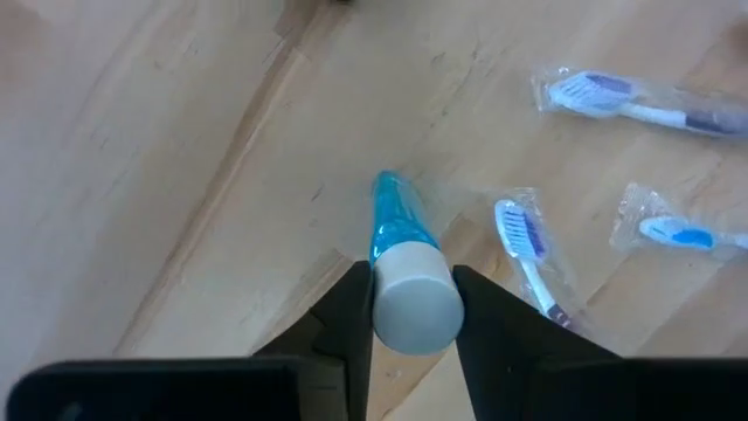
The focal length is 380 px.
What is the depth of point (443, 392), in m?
0.248
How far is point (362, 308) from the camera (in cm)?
7.9
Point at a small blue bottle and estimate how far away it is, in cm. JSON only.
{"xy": [418, 311], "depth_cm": 8.9}
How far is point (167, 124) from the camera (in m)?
0.182
